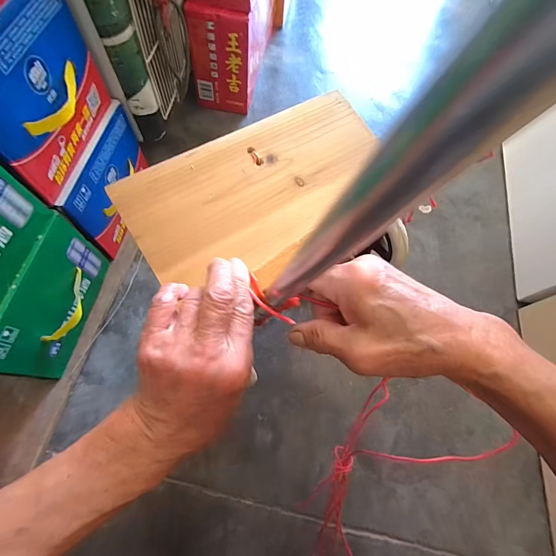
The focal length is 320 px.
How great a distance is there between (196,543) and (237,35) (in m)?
0.837

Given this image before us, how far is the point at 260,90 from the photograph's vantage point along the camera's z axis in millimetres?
787

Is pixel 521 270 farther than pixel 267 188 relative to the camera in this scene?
Yes

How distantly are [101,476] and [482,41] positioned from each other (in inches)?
54.61

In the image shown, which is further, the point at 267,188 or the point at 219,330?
the point at 267,188

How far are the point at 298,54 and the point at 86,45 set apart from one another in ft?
2.101

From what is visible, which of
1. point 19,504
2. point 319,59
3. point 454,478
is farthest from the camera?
point 319,59

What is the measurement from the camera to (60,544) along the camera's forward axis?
0.580 ft

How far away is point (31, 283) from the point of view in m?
0.387

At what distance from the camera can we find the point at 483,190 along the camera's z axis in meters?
0.687

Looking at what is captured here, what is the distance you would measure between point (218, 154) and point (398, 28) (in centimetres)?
201.1

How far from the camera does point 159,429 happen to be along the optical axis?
0.625 ft

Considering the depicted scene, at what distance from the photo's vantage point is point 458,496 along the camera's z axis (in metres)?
0.478

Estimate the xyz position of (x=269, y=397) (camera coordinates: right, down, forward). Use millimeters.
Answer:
(-14, 190, 508)

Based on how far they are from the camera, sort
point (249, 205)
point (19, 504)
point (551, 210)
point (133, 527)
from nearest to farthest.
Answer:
point (19, 504) < point (249, 205) < point (133, 527) < point (551, 210)

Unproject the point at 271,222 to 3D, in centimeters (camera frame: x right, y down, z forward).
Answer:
(-0.9, -7.0, 39.5)

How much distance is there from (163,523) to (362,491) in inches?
11.21

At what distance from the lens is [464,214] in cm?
65.9

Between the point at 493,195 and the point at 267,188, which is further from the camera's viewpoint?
the point at 493,195

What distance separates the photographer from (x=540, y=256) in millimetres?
574

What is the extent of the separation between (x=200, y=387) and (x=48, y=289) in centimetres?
36.5

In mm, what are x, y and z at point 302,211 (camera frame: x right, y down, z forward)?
(31, -85, 400)

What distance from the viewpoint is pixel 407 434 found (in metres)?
0.501
